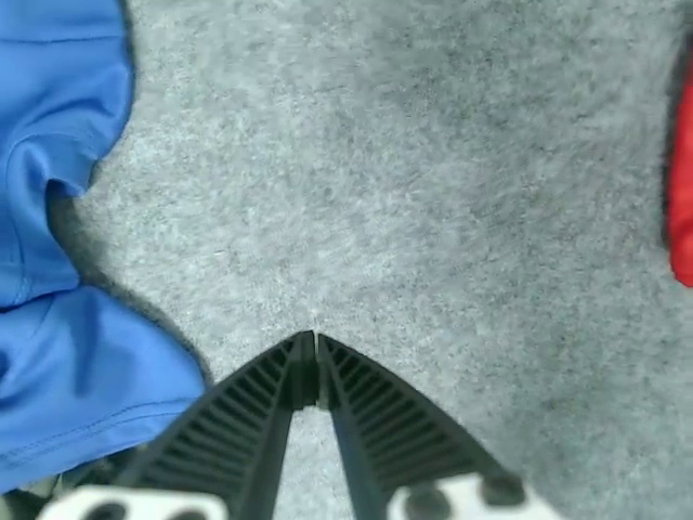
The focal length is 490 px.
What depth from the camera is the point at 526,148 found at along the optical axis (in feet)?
0.732

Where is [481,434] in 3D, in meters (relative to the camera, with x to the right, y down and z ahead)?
(0.070, 0.089, 0.252)

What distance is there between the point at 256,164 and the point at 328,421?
0.135 metres

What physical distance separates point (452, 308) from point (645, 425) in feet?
0.381

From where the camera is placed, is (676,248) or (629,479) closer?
(676,248)

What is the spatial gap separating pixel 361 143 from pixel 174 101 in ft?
0.289

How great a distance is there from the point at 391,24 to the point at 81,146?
14.7cm

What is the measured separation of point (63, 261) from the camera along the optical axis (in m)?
0.225

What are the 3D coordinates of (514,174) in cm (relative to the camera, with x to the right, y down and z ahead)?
(7.9, -4.0, 22.6)

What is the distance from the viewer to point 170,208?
0.236 m

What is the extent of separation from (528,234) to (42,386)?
8.98 inches

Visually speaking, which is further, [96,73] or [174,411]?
[174,411]

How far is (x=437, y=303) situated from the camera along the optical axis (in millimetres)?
240

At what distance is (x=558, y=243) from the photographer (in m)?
0.232

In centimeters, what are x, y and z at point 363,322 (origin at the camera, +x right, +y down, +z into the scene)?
(0.9, 3.0, 24.3)

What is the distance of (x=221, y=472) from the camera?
8.1 centimetres

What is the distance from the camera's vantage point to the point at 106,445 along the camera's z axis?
0.240 meters

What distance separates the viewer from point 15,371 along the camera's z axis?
0.678 ft

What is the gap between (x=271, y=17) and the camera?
0.218 m

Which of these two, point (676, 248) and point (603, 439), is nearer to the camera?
point (676, 248)

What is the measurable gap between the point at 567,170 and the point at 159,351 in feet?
0.691
